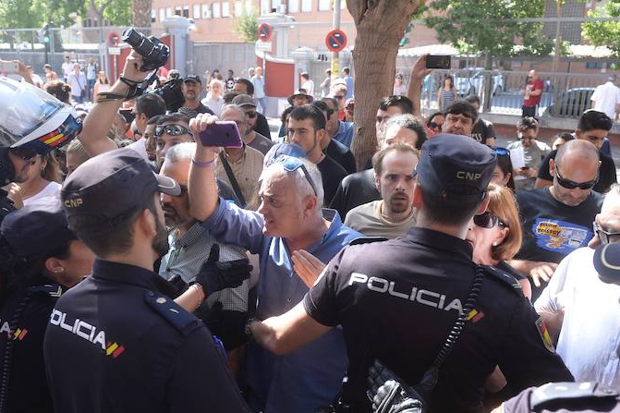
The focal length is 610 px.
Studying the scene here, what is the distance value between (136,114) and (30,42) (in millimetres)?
35815

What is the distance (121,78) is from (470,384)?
8.71 feet

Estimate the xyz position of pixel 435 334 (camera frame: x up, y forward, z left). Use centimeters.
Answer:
(-42, 200, -41)

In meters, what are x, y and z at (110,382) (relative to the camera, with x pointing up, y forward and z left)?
(-0.48, 1.62, 0.54)

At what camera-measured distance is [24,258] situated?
202cm

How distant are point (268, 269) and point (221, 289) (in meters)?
0.37

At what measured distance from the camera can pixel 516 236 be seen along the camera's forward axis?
10.5 ft

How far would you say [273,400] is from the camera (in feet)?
9.13

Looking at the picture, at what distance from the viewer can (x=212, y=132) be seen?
9.40ft

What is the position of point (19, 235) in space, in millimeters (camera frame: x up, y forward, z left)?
(-95, 1989, 968)

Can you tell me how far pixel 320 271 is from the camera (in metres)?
2.59

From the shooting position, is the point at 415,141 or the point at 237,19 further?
the point at 237,19

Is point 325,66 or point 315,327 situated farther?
point 325,66

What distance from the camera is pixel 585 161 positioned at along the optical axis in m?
4.01

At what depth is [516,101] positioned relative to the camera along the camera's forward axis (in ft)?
59.4

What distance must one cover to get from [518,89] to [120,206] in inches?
703

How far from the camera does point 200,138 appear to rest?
9.47 ft

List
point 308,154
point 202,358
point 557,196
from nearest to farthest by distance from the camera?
point 202,358 < point 557,196 < point 308,154

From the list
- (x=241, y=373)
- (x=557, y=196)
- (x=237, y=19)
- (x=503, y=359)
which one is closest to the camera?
(x=503, y=359)

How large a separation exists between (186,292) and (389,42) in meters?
4.24

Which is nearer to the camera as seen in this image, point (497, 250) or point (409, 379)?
point (409, 379)

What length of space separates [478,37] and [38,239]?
20.4 m

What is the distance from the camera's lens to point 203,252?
2933mm
